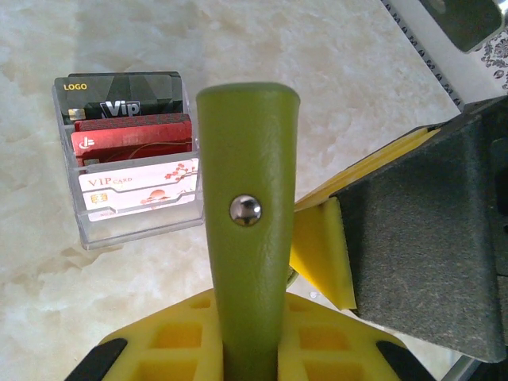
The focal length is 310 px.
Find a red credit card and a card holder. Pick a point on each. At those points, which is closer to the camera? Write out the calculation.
Red credit card: pixel (108, 123), depth ≈ 23.7 cm
Card holder: pixel (132, 198), depth ≈ 26.1 cm
Comparison: 23.7 < 26.1
Closer: red credit card
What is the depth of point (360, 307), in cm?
8.7
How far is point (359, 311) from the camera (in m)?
0.09
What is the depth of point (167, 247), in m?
0.28
